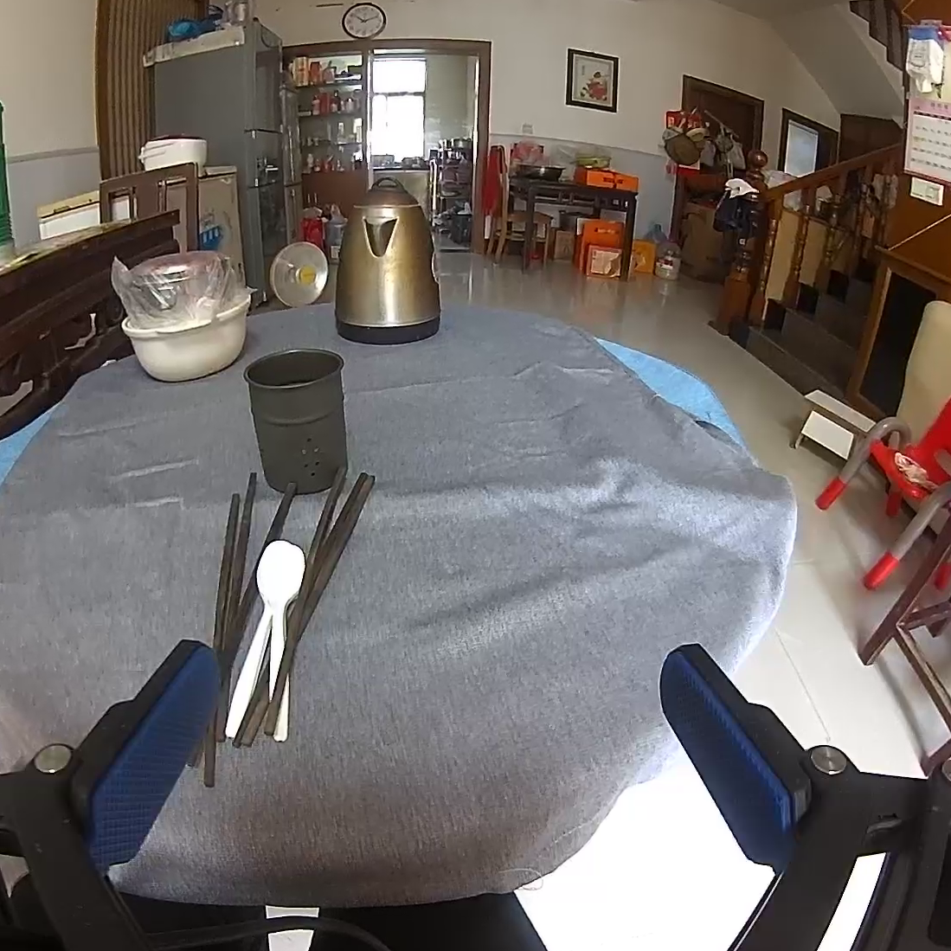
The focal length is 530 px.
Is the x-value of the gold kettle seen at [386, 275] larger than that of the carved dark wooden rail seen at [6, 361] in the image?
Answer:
yes
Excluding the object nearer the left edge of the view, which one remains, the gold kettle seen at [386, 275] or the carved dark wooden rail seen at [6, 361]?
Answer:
the gold kettle
